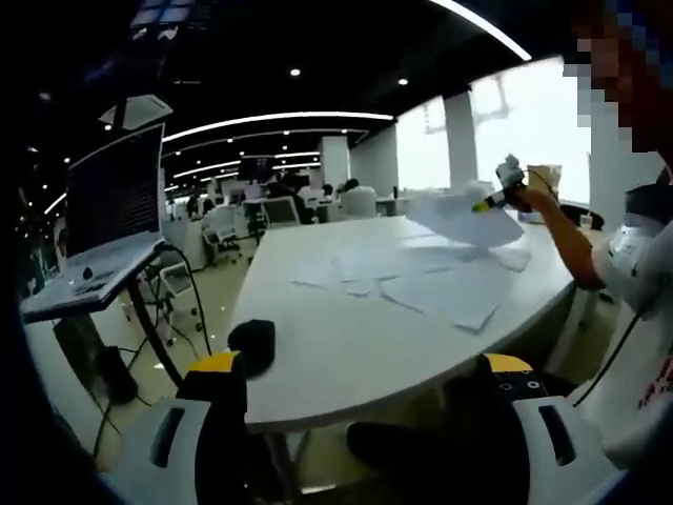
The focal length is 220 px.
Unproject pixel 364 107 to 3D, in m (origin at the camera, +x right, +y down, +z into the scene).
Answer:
(0.143, -3.160, 4.077)

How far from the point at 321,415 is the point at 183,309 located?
2352 mm

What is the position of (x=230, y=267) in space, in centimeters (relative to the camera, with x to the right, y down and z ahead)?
(-197.9, 22.2, 305.1)

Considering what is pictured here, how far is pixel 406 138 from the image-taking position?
4.413 meters

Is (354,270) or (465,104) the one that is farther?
(465,104)

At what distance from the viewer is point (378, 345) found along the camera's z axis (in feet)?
0.855

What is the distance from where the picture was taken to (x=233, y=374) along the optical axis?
7.8cm

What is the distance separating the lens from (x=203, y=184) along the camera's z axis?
16.397ft

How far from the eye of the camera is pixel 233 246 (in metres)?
3.940

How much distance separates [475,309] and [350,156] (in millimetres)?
7893

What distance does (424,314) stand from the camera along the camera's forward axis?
1.054 ft

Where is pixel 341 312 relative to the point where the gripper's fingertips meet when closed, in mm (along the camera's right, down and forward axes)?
(-23, 43, 216)

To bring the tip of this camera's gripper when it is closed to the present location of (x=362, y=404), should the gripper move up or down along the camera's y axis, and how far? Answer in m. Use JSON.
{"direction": "down", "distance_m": 0.093}

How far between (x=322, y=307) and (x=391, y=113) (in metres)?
5.325

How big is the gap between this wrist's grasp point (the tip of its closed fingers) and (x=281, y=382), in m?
0.141

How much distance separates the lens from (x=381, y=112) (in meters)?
4.352

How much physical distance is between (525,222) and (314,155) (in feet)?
19.256

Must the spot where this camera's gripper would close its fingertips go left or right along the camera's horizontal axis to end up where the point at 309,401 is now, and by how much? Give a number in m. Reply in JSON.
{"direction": "left", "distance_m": 0.044}

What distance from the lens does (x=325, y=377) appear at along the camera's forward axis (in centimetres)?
21.1

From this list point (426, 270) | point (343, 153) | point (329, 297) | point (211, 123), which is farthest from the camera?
point (343, 153)

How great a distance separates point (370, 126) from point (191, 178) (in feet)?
17.436

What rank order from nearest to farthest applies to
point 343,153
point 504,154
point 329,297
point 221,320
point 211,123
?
point 329,297 → point 221,320 → point 504,154 → point 211,123 → point 343,153

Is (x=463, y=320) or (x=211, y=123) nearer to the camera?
(x=463, y=320)

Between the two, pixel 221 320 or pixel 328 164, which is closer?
pixel 221 320

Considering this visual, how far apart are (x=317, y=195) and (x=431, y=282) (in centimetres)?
352.0

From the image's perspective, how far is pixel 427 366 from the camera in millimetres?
215

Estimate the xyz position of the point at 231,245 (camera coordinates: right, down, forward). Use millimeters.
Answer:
(-2503, -155, 3905)
